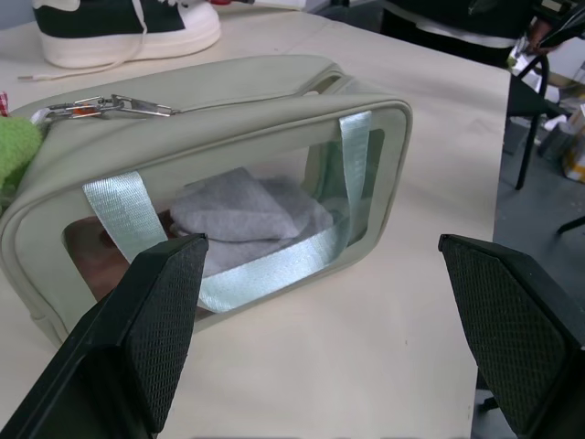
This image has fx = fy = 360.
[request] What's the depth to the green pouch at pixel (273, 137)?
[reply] 196 mm
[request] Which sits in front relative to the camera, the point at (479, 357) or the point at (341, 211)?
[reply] the point at (479, 357)
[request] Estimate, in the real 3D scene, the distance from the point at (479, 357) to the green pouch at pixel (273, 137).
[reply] 148 mm
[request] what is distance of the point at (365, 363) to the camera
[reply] 259 mm
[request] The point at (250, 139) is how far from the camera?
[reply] 190 mm
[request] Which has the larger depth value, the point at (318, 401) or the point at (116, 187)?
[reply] the point at (318, 401)
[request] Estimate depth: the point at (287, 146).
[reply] 205 mm
